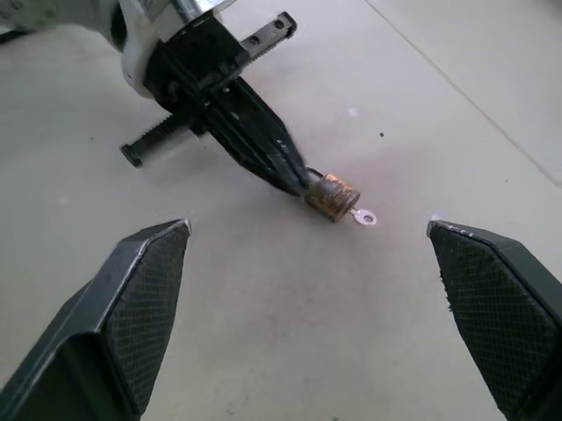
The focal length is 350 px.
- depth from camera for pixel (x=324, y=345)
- around 16.6 centimeters
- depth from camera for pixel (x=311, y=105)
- around 24.6 centimeters
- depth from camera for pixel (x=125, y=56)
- around 16.9 centimeters
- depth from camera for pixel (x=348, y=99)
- around 25.5 centimeters
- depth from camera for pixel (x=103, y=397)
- around 6.0 centimeters
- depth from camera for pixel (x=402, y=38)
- around 30.5 centimeters
